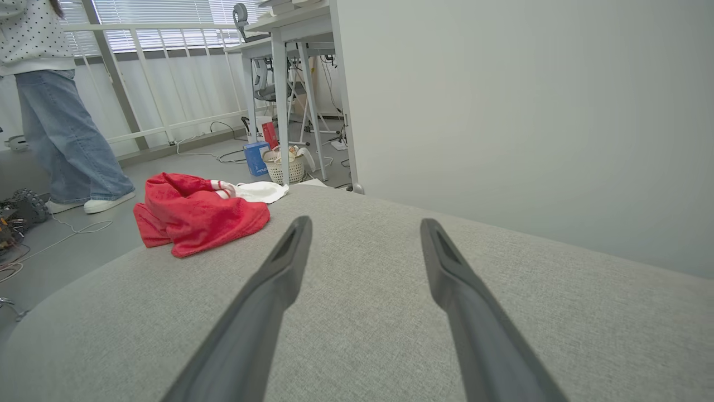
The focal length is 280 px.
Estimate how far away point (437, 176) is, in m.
0.597
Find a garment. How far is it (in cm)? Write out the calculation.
Location: (195, 214)
Endpoints: (144, 202), (246, 236)
Size in pixels = √((246 − 144)² + (236 − 202)²) = 108 px
Real size ≈ 13.5 cm
Distance from the camera = focal length × real size ÷ size in pixels = 280 × 13.5 ÷ 108 = 35.0 cm
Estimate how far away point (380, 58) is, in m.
0.582
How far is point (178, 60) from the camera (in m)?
2.274
